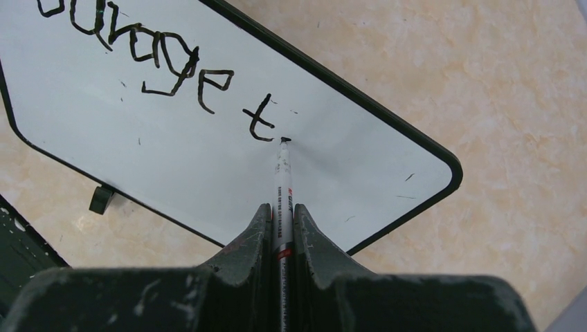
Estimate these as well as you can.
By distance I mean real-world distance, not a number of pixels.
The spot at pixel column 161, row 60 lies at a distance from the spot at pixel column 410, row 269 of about 357 mm.
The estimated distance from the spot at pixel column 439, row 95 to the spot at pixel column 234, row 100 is 301 mm.
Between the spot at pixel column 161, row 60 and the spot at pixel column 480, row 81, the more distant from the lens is the spot at pixel column 480, row 81.
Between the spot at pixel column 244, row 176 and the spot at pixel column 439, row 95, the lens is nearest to the spot at pixel column 244, row 176.
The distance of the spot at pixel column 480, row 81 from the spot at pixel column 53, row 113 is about 463 mm.
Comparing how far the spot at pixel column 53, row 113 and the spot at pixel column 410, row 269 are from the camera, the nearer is the spot at pixel column 53, row 113.
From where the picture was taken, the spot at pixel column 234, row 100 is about 175 mm away.
